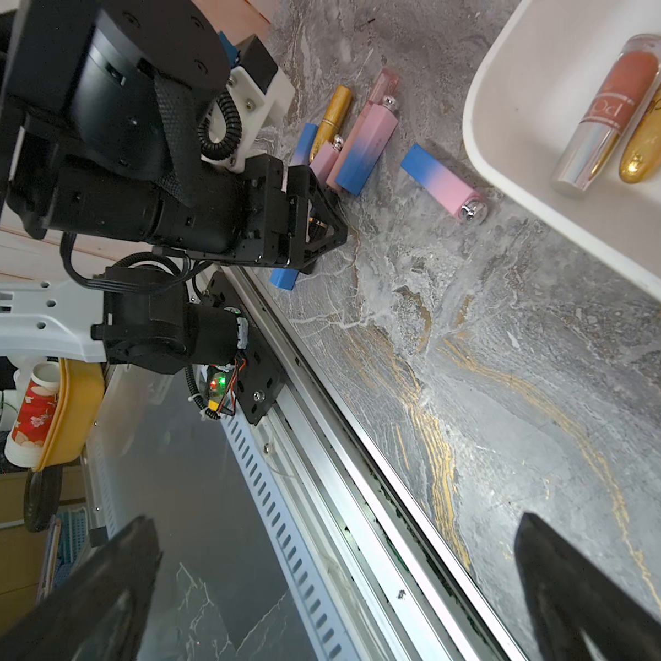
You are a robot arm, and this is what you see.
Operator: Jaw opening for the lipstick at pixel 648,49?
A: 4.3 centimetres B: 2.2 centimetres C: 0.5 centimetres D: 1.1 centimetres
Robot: B
